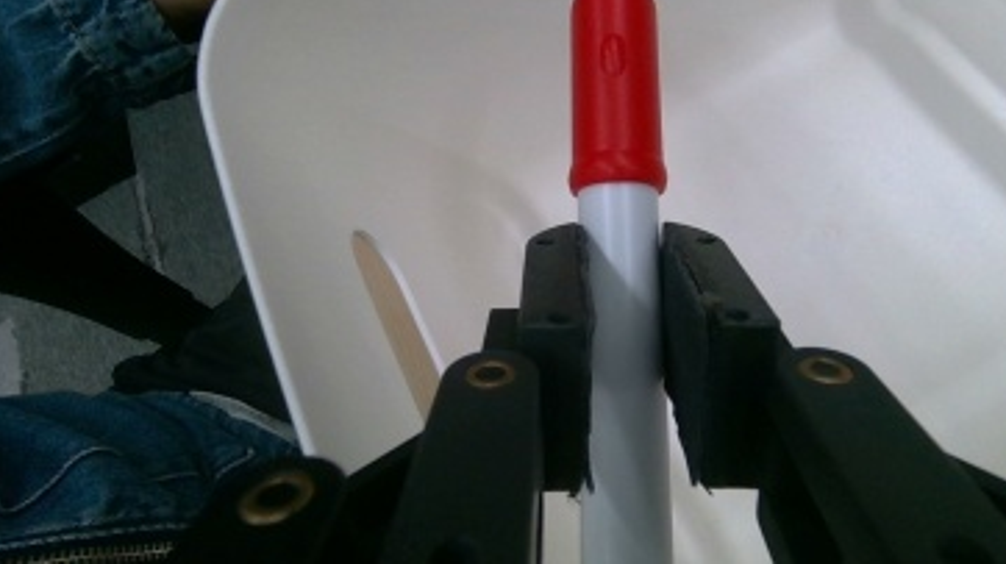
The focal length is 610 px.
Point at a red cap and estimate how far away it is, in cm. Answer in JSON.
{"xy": [618, 65], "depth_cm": 9.7}
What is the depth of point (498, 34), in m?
0.18
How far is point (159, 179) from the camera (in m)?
1.10
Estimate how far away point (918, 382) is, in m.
0.20
